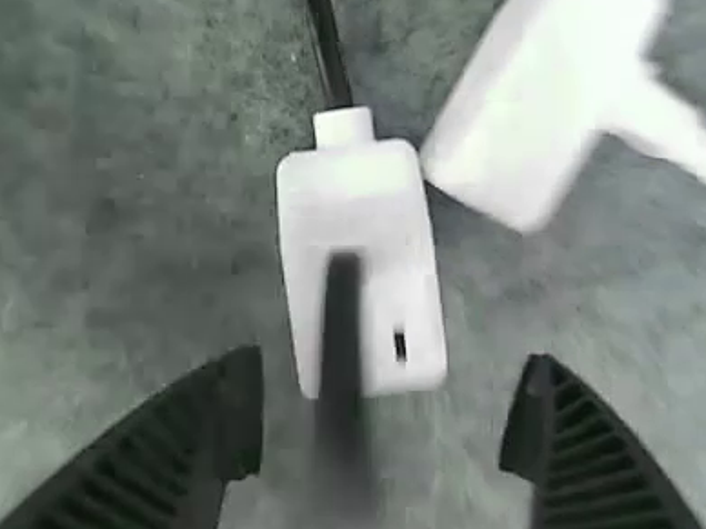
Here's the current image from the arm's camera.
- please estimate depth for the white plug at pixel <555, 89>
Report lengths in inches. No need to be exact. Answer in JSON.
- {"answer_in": 6}
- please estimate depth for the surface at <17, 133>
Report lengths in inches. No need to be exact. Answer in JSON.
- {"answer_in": 7}
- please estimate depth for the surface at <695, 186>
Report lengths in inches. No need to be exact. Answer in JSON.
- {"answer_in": 7}
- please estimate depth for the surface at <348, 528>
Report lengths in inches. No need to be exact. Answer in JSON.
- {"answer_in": 8}
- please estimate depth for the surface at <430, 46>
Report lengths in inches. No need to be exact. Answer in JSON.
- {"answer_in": 7}
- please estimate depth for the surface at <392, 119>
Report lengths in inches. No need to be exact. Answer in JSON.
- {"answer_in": 7}
